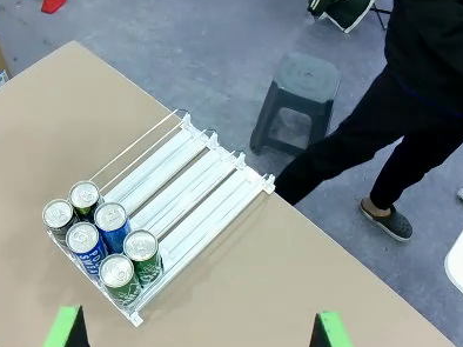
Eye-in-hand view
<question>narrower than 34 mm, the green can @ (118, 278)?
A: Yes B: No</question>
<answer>B: No</answer>
